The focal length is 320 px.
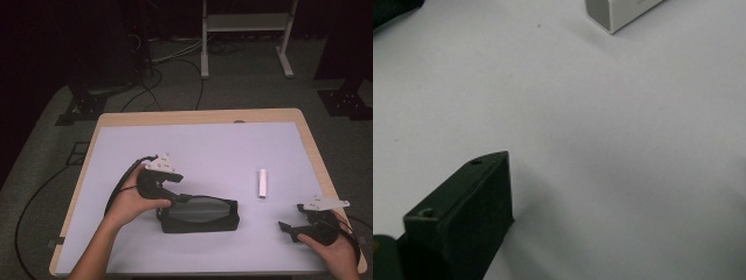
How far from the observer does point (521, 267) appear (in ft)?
0.322

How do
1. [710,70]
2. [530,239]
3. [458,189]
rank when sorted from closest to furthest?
[458,189] → [530,239] → [710,70]

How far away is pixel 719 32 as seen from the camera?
0.439ft

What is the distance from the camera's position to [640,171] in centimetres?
10.7

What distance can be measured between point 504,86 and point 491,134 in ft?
0.076

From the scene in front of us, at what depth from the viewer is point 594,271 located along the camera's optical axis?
94 millimetres

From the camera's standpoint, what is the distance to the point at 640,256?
3.67 inches

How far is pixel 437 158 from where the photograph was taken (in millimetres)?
123

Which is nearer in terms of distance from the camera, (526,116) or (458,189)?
(458,189)

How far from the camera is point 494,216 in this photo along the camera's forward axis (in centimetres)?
8.1

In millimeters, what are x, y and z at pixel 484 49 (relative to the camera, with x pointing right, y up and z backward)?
(-33, 41, -149)

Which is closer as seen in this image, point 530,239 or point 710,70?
point 530,239

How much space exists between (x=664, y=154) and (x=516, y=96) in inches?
2.50

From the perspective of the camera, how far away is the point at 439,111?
0.441 ft

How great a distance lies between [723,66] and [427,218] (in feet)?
0.397

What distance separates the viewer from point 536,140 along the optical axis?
120 millimetres

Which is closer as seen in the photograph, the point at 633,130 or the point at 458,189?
the point at 458,189

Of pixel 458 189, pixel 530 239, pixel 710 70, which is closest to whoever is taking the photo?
pixel 458 189

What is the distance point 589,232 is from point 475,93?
0.075 meters

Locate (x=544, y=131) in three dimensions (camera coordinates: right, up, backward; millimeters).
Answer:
(-5, 3, -122)

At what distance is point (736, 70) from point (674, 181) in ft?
0.192

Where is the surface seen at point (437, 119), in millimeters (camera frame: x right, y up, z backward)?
(-47, 8, -132)

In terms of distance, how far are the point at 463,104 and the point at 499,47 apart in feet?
0.110
